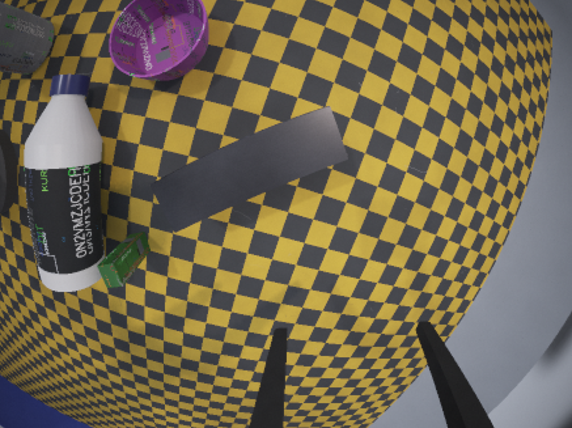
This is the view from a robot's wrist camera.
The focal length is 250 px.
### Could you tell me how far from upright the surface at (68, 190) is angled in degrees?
around 40°

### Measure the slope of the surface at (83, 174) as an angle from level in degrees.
around 71°

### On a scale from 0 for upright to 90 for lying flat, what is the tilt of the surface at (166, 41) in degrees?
around 90°

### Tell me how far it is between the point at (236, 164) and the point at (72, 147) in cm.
around 10.6 cm

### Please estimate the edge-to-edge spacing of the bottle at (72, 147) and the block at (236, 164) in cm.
around 5.5 cm

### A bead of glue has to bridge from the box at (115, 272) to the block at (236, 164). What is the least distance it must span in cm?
around 5.0 cm

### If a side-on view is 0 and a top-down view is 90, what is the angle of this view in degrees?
around 71°

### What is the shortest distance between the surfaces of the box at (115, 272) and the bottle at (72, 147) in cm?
around 1.5 cm

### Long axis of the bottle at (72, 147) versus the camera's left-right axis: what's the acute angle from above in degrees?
around 79°

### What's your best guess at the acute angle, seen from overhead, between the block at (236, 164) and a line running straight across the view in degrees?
around 22°

